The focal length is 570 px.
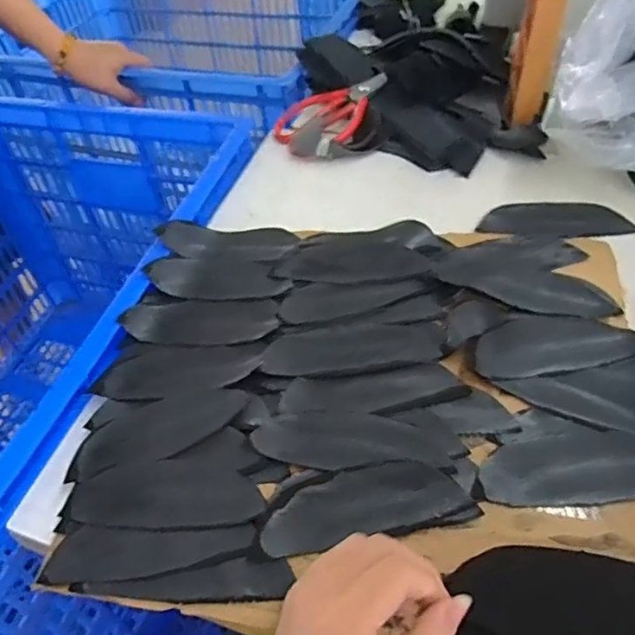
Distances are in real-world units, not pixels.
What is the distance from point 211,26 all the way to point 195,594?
1.18 metres

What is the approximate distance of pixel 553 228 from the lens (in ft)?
1.80

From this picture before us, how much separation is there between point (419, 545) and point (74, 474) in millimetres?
242

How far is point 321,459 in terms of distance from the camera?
392 millimetres

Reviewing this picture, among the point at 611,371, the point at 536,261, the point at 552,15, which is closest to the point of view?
the point at 611,371

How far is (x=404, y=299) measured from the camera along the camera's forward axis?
48.5 centimetres

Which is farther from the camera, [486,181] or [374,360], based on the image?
[486,181]

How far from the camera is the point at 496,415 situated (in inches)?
16.25

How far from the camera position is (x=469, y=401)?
1.382ft

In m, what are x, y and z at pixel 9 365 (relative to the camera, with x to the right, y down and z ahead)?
(-0.539, 0.083, 0.949)

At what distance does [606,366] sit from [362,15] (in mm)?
698

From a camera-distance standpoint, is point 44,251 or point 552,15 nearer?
point 552,15

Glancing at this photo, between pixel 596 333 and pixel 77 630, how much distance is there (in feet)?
1.77

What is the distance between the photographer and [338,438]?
15.89 inches

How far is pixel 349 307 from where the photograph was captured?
1.583ft

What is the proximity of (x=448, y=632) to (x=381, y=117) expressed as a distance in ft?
1.80

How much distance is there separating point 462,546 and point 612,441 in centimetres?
13.3

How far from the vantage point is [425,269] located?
500 mm

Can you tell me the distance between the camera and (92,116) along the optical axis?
2.381 feet

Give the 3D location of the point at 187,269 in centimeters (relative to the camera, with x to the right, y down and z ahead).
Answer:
(-12.0, -4.4, 51.3)

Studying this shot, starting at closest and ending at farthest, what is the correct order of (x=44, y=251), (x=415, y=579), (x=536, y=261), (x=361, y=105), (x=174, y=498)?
(x=415, y=579)
(x=174, y=498)
(x=536, y=261)
(x=361, y=105)
(x=44, y=251)

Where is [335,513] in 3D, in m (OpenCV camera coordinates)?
(0.011, 0.128, 0.367)
